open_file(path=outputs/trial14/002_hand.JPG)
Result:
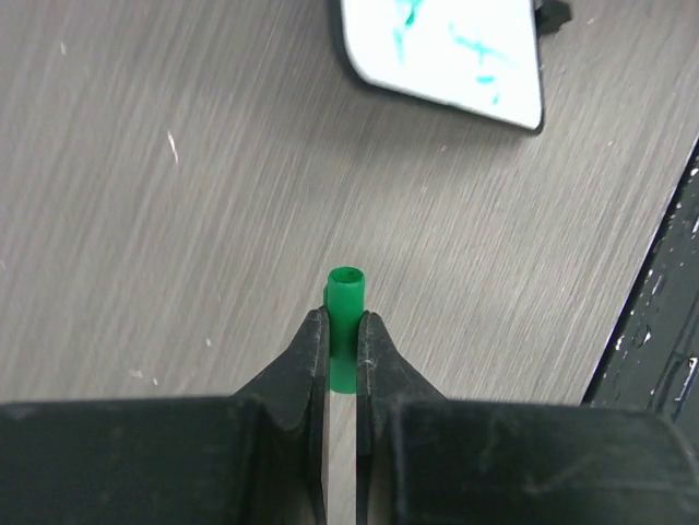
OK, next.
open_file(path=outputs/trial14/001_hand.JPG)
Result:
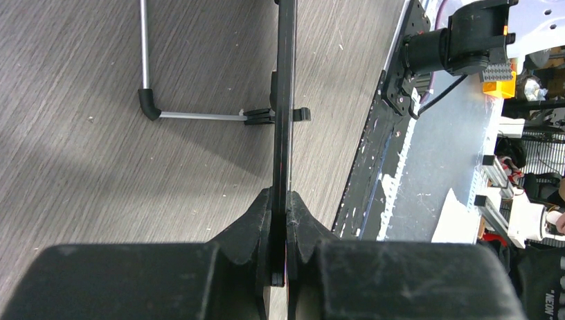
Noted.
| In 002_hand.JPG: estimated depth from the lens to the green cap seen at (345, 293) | 5.3 in. |
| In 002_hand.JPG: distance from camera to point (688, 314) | 13.9 in. |
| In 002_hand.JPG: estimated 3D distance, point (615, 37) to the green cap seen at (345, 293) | 13.7 in. |
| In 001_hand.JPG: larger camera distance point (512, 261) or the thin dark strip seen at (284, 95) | Point (512, 261). |
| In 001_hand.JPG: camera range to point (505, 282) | 1.3 in. |
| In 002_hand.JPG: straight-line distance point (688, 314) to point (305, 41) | 14.2 in. |
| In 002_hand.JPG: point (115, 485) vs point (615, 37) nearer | Point (115, 485). |
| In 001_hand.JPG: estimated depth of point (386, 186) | 19.1 in. |
